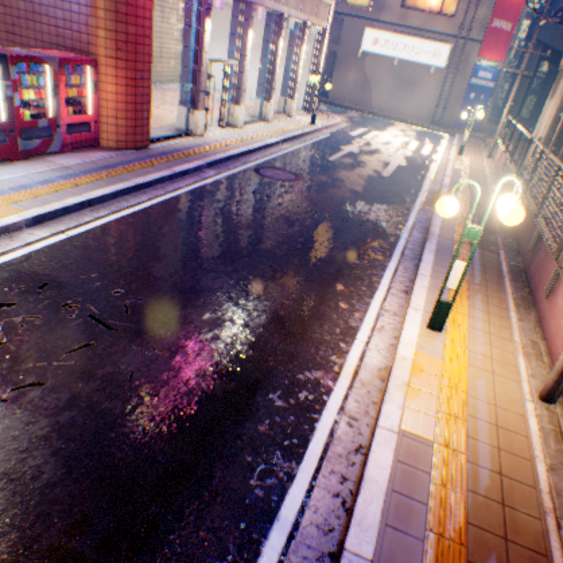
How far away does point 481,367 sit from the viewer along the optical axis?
5671 mm

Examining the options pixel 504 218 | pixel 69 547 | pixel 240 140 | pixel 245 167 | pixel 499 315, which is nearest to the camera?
pixel 69 547

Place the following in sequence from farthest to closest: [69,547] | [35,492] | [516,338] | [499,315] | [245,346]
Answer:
1. [499,315]
2. [516,338]
3. [245,346]
4. [35,492]
5. [69,547]

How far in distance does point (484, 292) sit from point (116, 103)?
379 inches

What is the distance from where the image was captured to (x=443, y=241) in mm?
9645

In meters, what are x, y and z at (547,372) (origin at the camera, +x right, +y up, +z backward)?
(3.67, -1.25, -5.71)

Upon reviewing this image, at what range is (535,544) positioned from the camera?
359cm

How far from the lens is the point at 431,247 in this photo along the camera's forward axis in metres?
9.22

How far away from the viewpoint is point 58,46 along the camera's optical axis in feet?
34.9

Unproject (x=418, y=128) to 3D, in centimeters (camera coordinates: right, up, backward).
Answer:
(958, 1065, -2904)

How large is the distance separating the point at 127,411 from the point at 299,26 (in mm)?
20015

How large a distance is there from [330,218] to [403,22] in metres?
25.8

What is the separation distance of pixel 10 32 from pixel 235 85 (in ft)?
23.3

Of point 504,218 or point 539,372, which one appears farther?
point 539,372

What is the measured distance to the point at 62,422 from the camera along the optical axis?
14.0ft

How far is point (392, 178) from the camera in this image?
49.2 ft

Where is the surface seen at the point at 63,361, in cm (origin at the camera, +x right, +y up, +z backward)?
(-236, -87, -495)

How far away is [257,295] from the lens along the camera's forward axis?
676 cm

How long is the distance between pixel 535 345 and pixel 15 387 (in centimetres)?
672

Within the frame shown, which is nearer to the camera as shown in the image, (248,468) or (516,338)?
(248,468)

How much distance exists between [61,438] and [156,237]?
4425 mm

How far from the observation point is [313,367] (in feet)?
18.0

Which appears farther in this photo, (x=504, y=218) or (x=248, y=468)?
(x=504, y=218)
